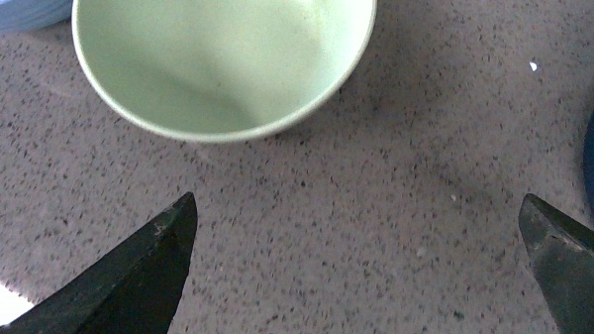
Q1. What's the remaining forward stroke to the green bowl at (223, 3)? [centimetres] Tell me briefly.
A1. 15.6 cm from the fingertips.

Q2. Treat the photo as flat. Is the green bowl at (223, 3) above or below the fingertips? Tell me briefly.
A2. In the photo, the green bowl at (223, 3) is above the fingertips.

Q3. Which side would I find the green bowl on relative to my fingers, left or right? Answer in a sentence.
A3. It's left for the green bowl.

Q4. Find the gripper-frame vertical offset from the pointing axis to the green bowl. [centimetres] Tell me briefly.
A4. A correction of 1.1 cm up.

